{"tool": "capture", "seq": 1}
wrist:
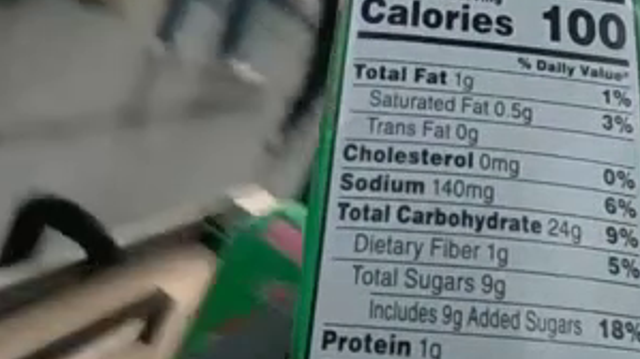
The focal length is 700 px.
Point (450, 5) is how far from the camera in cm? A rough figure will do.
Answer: 9 centimetres
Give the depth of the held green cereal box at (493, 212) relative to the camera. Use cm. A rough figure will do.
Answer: 9 centimetres
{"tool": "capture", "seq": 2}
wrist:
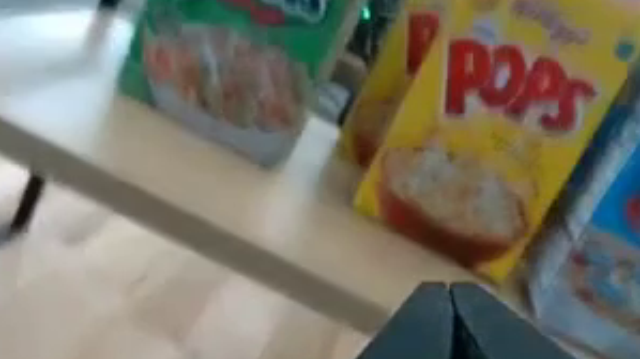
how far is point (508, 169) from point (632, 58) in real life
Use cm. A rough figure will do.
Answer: 6 centimetres
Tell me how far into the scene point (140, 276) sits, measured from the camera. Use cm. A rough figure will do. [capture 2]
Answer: 46 centimetres
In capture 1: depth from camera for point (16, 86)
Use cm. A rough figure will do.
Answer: 305 centimetres
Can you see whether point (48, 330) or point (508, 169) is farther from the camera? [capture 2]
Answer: point (48, 330)
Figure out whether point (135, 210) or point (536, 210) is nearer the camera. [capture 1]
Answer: point (536, 210)
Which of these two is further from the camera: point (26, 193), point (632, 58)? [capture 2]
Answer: point (26, 193)
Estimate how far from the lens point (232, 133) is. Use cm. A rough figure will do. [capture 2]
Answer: 29 centimetres
